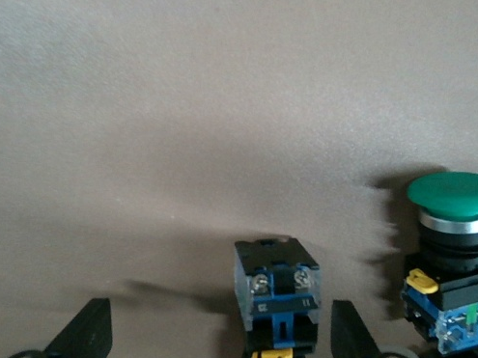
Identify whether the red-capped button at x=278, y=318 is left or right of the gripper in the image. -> right
